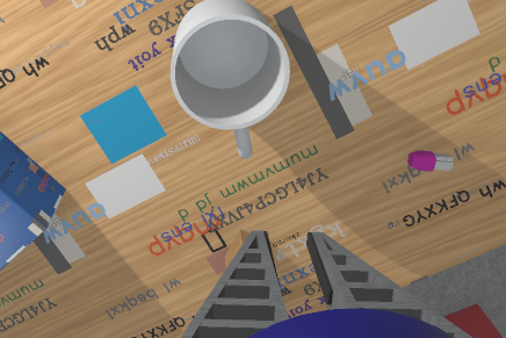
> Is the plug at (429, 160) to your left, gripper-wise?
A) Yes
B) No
B
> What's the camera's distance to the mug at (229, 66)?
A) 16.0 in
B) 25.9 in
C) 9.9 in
A
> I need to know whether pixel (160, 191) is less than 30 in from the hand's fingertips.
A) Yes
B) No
A
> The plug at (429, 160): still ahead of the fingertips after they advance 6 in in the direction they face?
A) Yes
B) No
A
